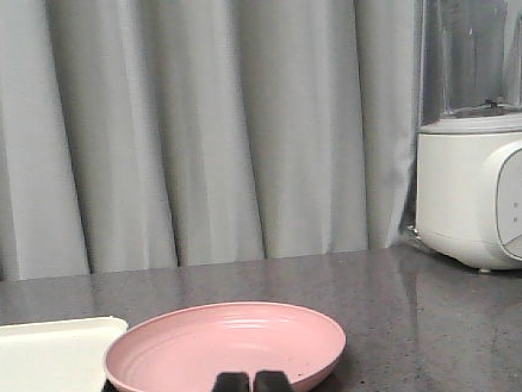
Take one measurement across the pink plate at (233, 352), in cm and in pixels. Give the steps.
True span ≈ 19.1 cm
Edges: (108, 378), (342, 331)
Span in the image = √((342 - 108)² + (378 - 331)²) = 239 px
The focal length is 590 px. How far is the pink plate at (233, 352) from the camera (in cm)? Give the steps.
Depth = focal length · true span / span in the image = 590 · 19.1 / 239 = 47.2 cm
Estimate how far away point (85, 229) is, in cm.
85.1
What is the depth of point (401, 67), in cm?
81.3
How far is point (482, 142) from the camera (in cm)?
65.5
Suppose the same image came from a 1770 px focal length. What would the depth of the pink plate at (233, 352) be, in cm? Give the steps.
Depth = focal length · true span / span in the image = 1770 · 19.1 / 239 = 141.5 cm
